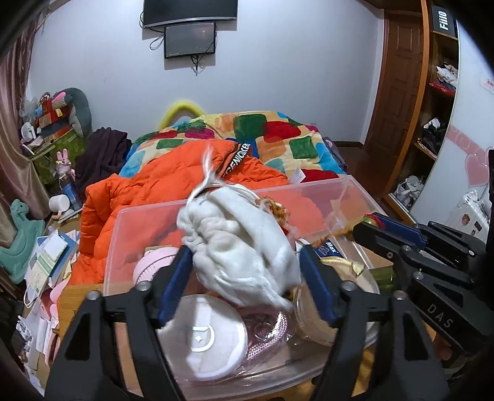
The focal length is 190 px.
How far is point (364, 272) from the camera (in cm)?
11.9
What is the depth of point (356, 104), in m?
1.78
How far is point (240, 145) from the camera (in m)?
0.39
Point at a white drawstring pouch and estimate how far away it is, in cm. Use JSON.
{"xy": [244, 258], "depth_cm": 9.9}
